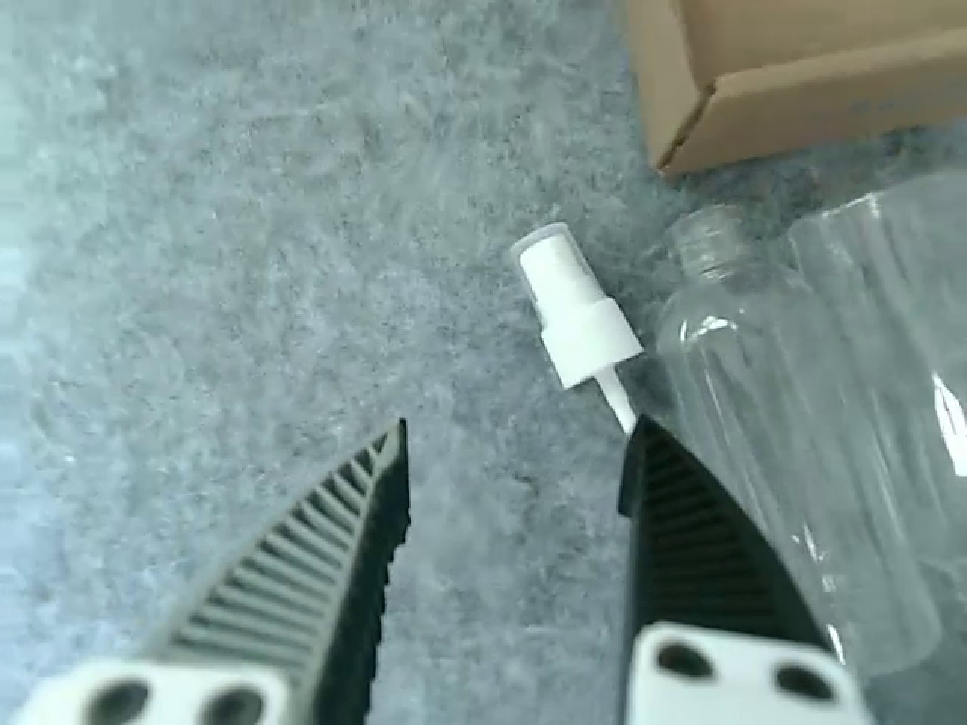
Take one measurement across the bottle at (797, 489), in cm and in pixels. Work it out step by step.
Actual size ~ 13.6 cm
Edge pixels: (700, 211), (861, 673)
Apparent size = sqrt((861 - 700)**2 + (673 - 211)**2) = 489 px
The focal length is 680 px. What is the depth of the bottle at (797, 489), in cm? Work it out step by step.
Distance from the camera = focal length * actual size / apparent size = 680 * 13.6 / 489 = 18.9 cm
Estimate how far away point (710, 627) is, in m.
0.082
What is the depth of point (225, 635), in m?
0.083
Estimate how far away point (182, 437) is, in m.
0.225
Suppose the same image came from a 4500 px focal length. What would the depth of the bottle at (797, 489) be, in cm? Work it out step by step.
Distance from the camera = focal length * actual size / apparent size = 4500 * 13.6 / 489 = 125.2 cm
